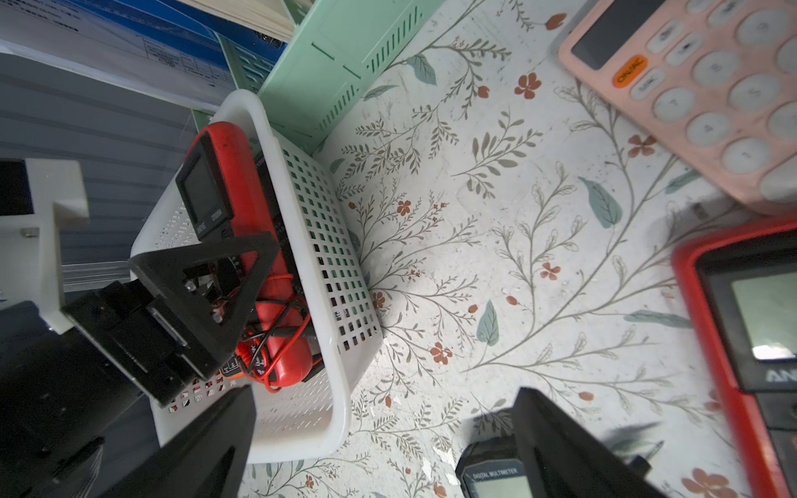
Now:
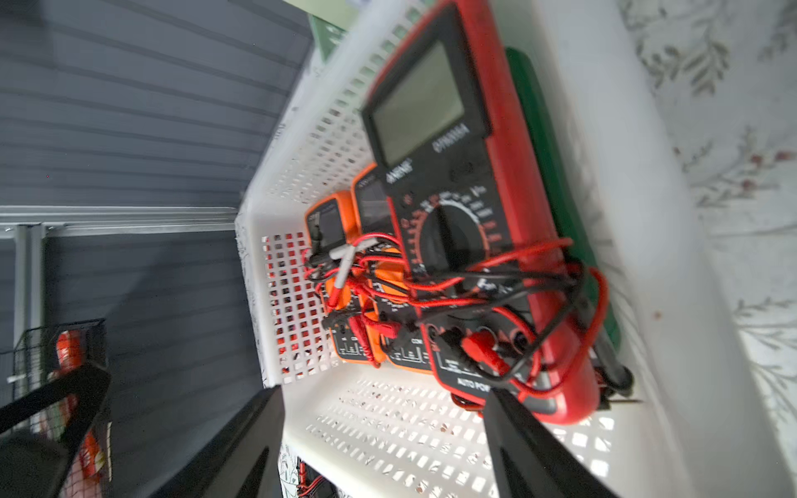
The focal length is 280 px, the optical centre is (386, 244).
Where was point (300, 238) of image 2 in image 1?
hidden
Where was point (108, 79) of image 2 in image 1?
out of view
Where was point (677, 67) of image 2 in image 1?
[406, 162]
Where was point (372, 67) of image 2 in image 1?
hidden
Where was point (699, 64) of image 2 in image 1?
[413, 161]
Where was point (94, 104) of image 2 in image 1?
out of view
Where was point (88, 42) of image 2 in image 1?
out of view
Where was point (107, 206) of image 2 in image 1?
out of view
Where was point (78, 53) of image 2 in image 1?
out of view
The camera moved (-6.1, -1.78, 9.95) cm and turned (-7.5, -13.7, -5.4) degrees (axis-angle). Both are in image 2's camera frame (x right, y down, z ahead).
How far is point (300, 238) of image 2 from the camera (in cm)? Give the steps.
Match in image 1: hidden, so can't triangulate
Estimated depth ≈ 38.7 cm
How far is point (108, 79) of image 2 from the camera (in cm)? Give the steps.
Match in image 1: out of view, so can't triangulate
Estimated depth ≈ 38.9 cm
